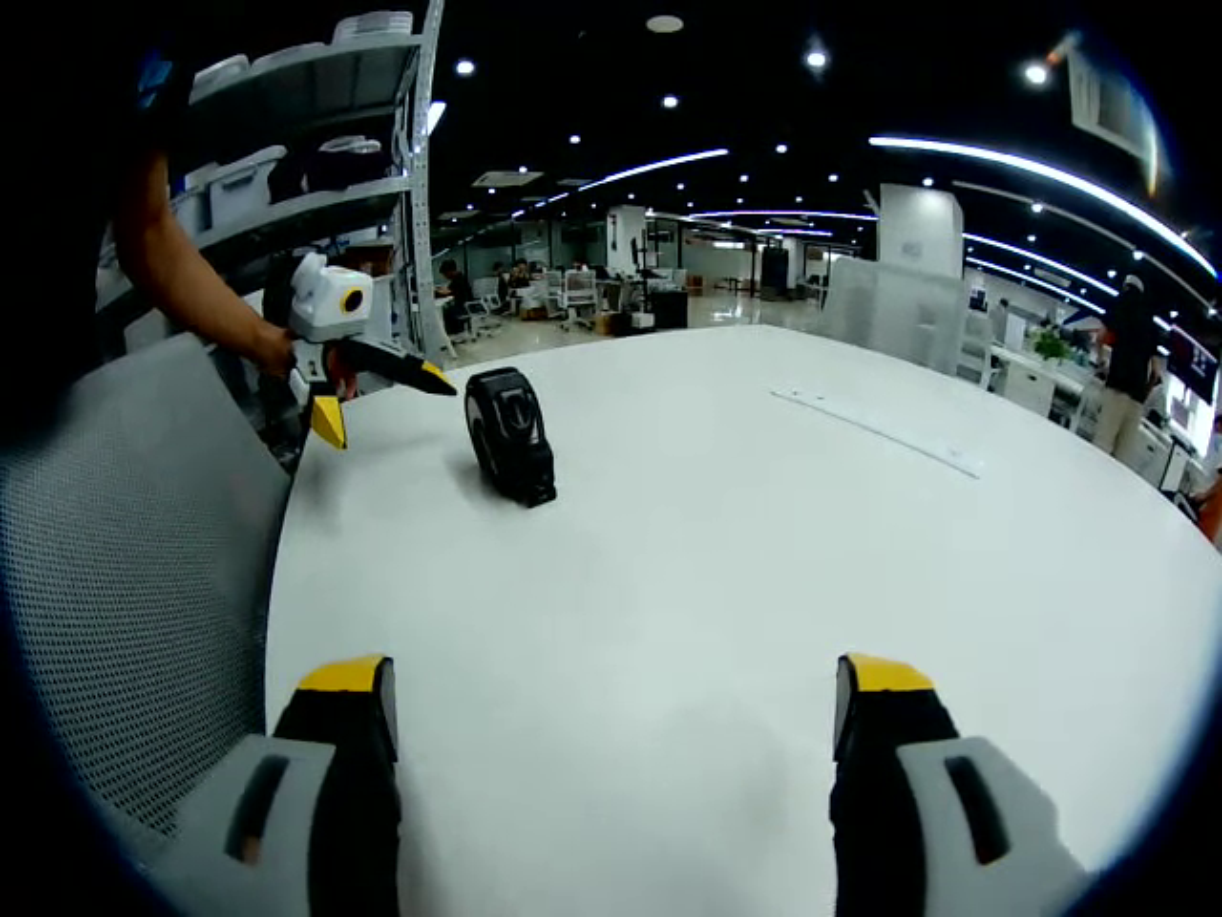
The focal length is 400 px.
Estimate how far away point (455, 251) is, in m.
5.261
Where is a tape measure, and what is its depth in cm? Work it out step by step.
Pixel: (510, 434)
Opposite edges: (491, 371), (526, 503)
Size in pixels = sqrt((526 - 491)^2 + (503 - 371)^2) = 137 px
Actual size: about 10.1 cm
Distance = focal length * actual size / size in pixels = 400 * 10.1 / 137 = 29.5 cm
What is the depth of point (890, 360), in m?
0.775
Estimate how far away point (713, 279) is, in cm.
561.8
